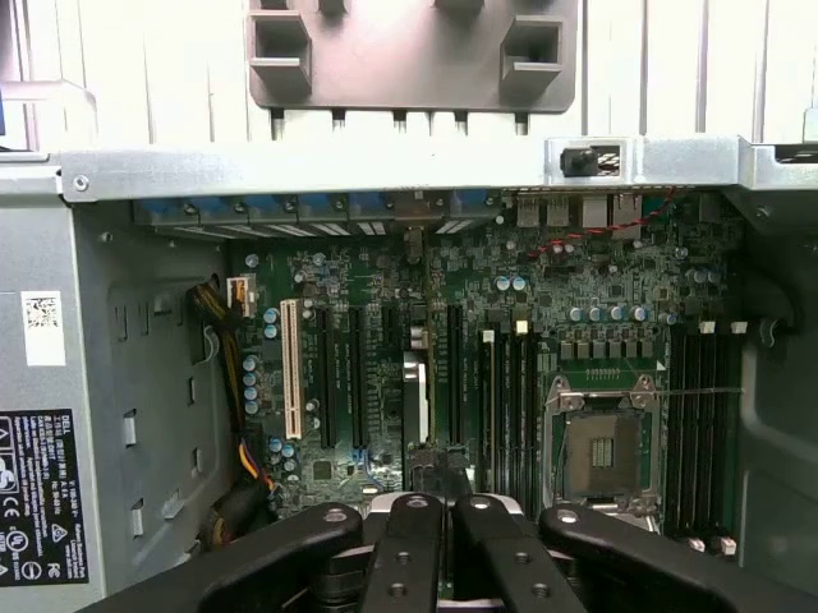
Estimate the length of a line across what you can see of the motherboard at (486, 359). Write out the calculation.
Physical size ≈ 31.1 cm
Edges: (243, 357), (730, 363)
Size in the image = √((730 − 243)² + (363 − 357)²) = 487 px
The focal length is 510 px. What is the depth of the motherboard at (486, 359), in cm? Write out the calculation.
Distance from the camera = focal length × physical size / size in the image = 510 × 31.1 / 487 = 32.6 cm
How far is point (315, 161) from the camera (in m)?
0.162
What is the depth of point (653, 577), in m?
0.084
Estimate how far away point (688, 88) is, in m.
0.328
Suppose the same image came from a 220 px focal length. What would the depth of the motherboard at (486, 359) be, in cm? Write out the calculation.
Distance from the camera = focal length × physical size / size in the image = 220 × 31.1 / 487 = 14.0 cm
